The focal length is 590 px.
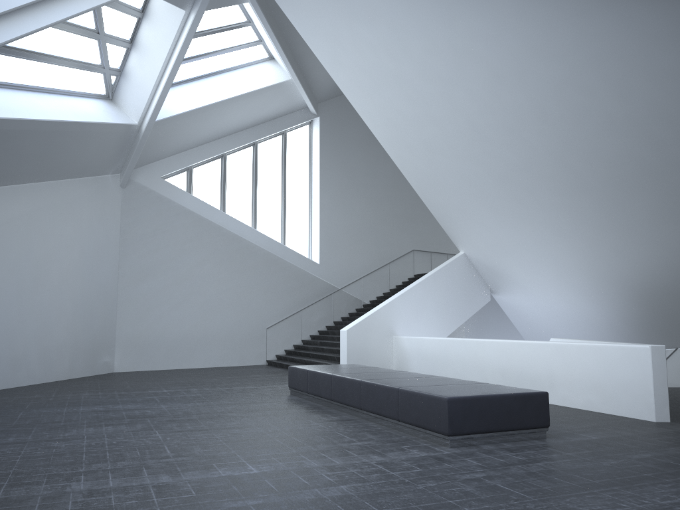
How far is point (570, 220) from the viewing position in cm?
1248

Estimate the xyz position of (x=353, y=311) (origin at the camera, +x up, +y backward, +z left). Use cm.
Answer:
(-226, -2346, -54)

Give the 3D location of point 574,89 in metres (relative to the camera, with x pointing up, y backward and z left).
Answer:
(2.56, -9.13, -3.63)

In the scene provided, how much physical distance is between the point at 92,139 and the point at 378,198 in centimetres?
1265

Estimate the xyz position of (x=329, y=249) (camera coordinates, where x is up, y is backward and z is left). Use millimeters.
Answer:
(220, -22964, 427)

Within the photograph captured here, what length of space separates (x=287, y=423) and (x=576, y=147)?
266 inches

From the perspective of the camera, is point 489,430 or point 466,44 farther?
point 466,44

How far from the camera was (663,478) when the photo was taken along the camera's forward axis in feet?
17.6

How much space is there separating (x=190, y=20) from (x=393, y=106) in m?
5.33

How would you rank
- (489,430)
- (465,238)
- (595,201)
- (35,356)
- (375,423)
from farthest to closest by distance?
1. (465,238)
2. (35,356)
3. (595,201)
4. (375,423)
5. (489,430)

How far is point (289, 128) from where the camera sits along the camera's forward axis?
74.4 feet

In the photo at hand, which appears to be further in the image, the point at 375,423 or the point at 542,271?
the point at 542,271

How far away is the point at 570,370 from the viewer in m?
10.00

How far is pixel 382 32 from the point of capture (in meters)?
11.8

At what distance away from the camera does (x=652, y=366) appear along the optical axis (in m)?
8.56

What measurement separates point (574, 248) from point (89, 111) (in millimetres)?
12188

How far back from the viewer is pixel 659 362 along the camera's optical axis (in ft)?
28.1

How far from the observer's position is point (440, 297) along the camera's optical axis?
17.8 m

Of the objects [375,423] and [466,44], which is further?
[466,44]

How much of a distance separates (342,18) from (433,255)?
15.8 m

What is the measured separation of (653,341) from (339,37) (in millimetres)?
10453

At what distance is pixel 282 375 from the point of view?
16275 millimetres

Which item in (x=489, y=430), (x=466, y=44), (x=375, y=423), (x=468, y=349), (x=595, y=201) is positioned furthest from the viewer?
(x=468, y=349)
